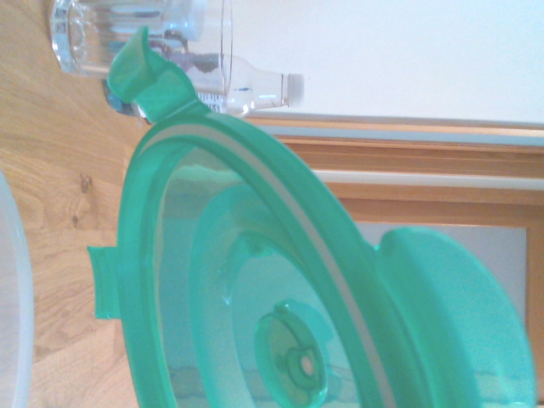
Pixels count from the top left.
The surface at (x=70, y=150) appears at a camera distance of 470 millimeters.
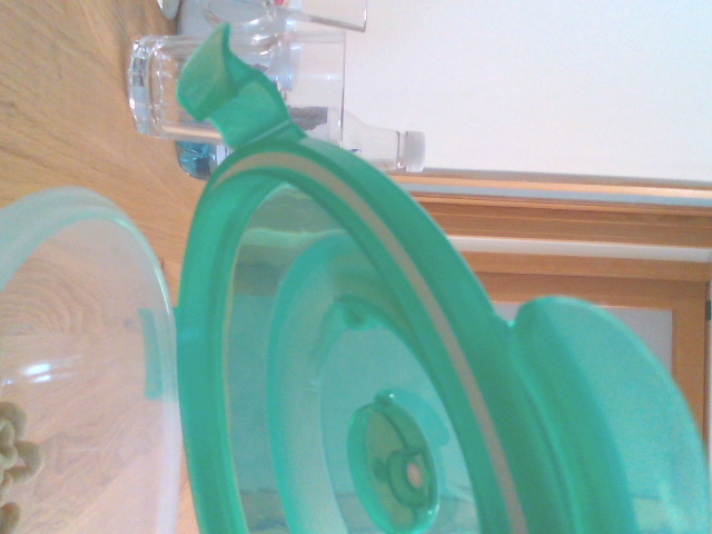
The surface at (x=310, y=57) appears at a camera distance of 471 millimeters.
